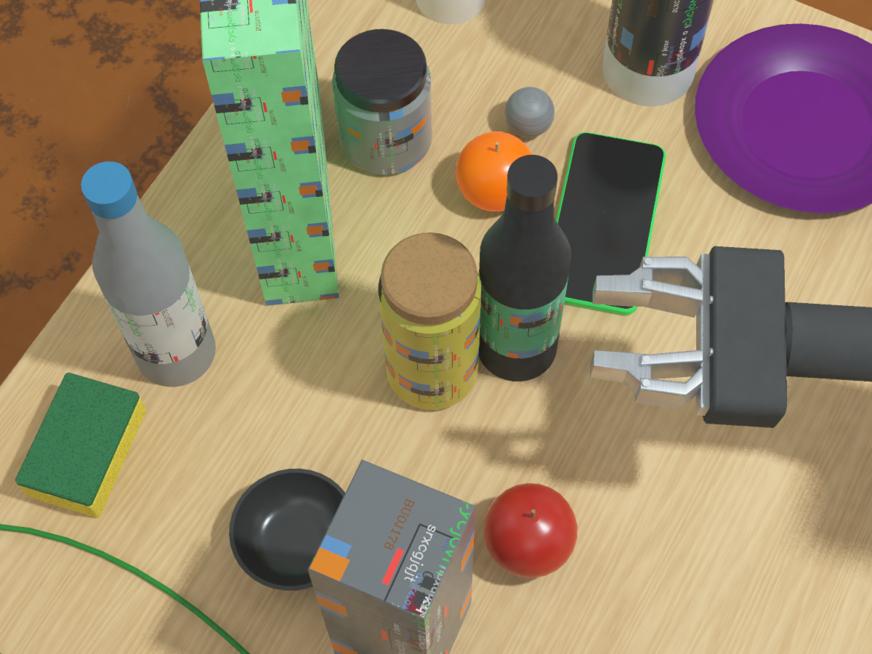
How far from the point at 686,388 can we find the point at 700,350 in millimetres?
26

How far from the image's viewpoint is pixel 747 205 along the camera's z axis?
1.09 metres

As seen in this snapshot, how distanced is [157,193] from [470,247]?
0.25 meters

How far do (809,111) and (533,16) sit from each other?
0.793 feet

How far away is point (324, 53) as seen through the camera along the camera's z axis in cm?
116.0

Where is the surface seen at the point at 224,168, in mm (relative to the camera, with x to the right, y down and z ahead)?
(-169, -126, 1109)

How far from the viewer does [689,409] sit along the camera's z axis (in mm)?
1012

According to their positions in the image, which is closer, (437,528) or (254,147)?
(437,528)

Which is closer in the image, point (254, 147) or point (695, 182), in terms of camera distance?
point (254, 147)

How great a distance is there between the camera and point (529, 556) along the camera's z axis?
0.91m

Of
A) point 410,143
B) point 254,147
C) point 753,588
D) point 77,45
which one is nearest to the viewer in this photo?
point 254,147

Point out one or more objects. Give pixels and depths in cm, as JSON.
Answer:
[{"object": "bottle", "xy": [147, 282], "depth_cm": 89.3}, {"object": "ball", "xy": [529, 112], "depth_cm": 108.7}]

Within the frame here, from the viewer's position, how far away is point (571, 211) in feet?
3.54

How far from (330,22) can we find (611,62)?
0.24 metres

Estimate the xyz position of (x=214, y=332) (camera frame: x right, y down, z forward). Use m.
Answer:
(-0.166, 0.004, 1.044)

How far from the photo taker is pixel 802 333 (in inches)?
32.90

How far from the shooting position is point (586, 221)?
1074mm

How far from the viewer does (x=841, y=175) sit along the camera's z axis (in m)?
1.09
